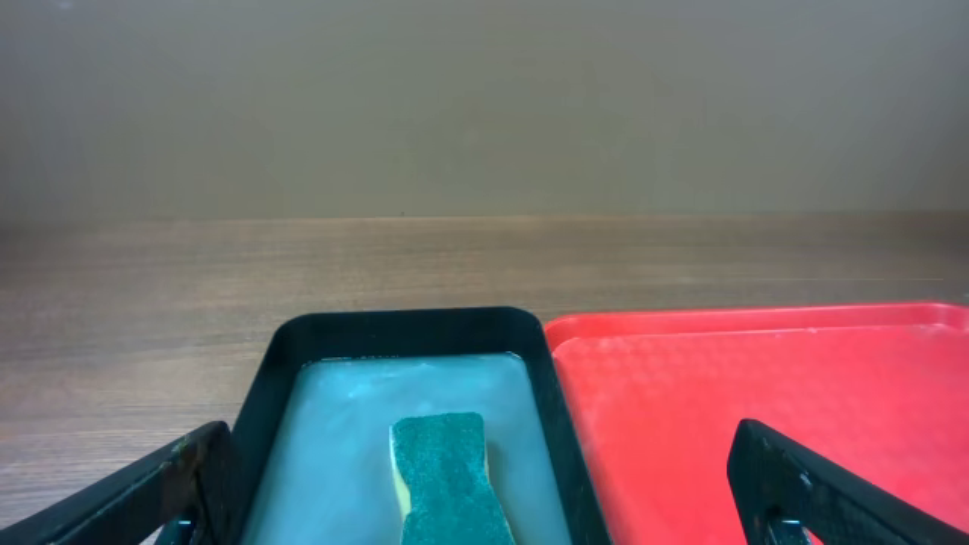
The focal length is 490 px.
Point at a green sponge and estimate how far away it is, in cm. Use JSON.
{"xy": [451, 513], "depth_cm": 23.7}
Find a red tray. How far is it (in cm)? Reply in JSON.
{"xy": [845, 373], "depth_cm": 37.1}
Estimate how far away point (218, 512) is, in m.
0.09
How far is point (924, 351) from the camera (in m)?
0.40
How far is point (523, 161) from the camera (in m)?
0.60
